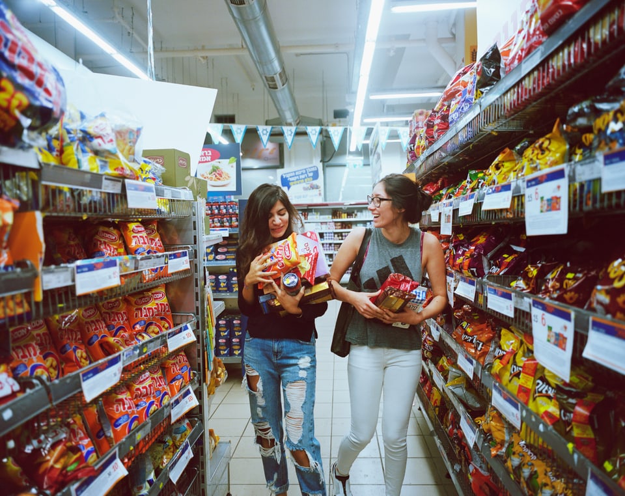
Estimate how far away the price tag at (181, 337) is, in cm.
161.6
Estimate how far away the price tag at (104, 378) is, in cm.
110.7
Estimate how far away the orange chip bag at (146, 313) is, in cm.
157.8
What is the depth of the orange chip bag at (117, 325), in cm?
145.1
